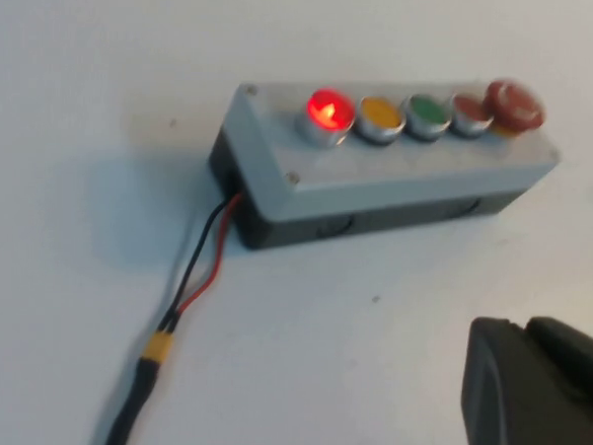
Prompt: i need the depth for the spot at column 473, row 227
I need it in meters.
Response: 0.430 meters from the camera.

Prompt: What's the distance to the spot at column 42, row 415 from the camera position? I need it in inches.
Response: Its depth is about 10.2 inches.

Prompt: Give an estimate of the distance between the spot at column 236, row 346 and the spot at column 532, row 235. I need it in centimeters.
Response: The distance is about 24.7 centimeters.

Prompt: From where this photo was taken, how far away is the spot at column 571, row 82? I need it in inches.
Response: I'd say 23.7 inches.

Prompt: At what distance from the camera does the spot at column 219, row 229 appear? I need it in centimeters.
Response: Looks like 34.6 centimeters.

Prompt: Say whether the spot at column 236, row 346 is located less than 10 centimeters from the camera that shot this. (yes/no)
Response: No

